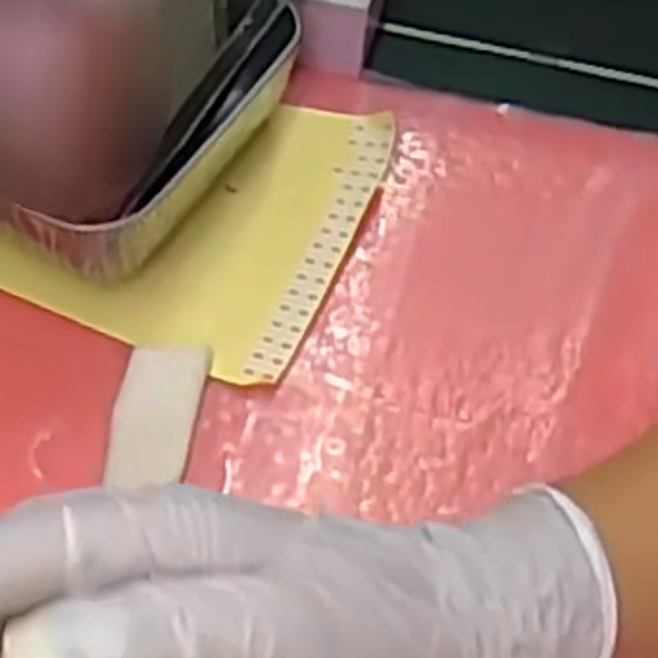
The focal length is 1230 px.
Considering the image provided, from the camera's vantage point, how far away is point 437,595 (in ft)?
0.88

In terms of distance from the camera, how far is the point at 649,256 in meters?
0.45

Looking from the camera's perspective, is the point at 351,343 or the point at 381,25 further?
the point at 381,25

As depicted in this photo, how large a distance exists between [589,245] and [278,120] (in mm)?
125

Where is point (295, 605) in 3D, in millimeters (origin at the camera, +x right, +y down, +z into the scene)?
(-7, 52, 240)

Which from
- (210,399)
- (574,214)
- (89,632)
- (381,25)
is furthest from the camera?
(381,25)

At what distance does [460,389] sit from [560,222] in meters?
0.09

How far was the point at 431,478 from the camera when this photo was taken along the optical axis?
1.267 ft

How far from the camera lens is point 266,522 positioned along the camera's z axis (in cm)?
26.6

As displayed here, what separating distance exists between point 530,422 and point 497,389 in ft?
0.05

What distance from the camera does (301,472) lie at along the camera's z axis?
379 millimetres

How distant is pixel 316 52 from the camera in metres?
0.47

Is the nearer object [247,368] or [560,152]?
[247,368]

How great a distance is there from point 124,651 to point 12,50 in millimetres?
192

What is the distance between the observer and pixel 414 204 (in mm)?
448

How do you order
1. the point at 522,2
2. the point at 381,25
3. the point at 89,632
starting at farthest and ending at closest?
the point at 522,2
the point at 381,25
the point at 89,632

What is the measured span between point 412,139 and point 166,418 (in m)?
0.15

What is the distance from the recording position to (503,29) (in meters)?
0.59

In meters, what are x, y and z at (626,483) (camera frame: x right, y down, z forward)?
(0.076, 0.039, 0.326)

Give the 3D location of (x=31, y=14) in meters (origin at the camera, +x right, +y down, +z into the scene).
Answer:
(-0.083, -0.087, 0.333)

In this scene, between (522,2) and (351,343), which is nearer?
(351,343)

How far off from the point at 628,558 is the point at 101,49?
19.5 centimetres

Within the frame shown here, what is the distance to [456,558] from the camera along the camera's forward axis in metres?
0.28
